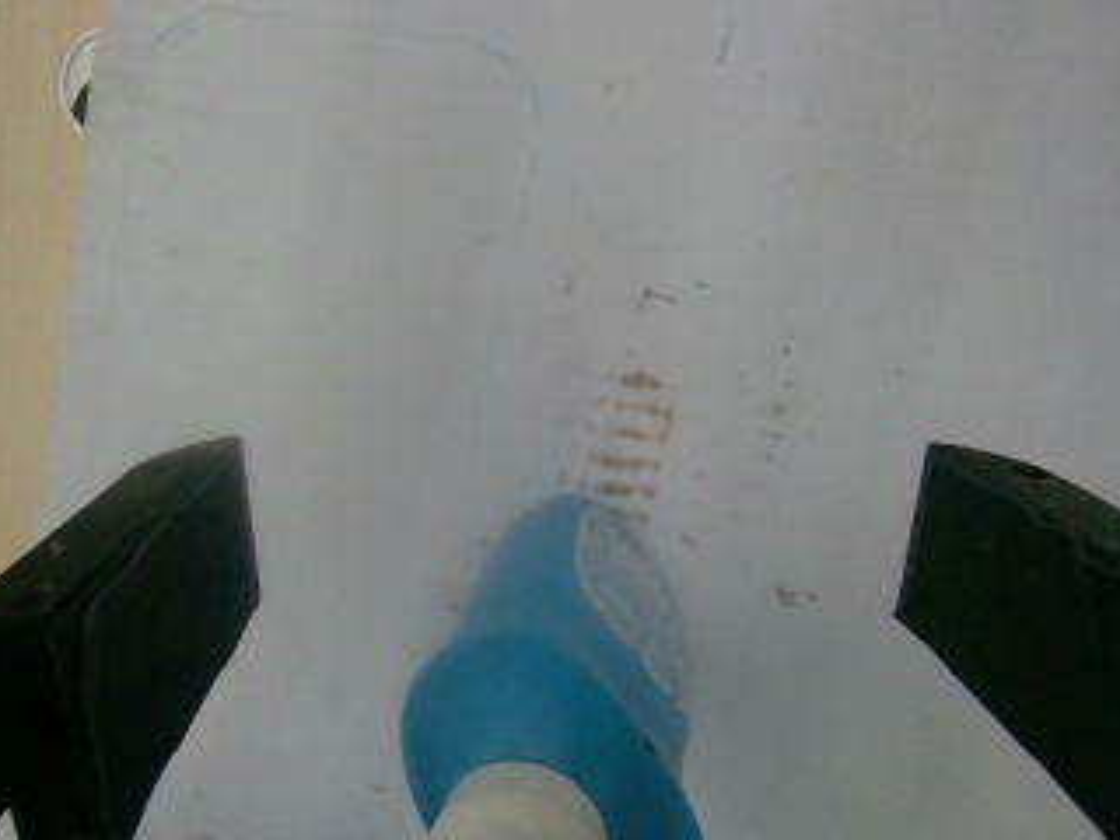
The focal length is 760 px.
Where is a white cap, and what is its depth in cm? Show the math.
Pixel: (512, 803)
Edges: (449, 801), (589, 801)
Size in pixels = 589 - 449 = 140 px
Actual size ≈ 2.5 cm
Depth = focal length · actual size / size in pixels = 760 · 2.5 / 140 = 13.6 cm
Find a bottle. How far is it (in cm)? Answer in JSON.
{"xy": [544, 712], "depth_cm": 15.0}
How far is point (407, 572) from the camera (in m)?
0.329
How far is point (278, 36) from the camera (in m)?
0.318
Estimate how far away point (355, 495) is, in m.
0.330
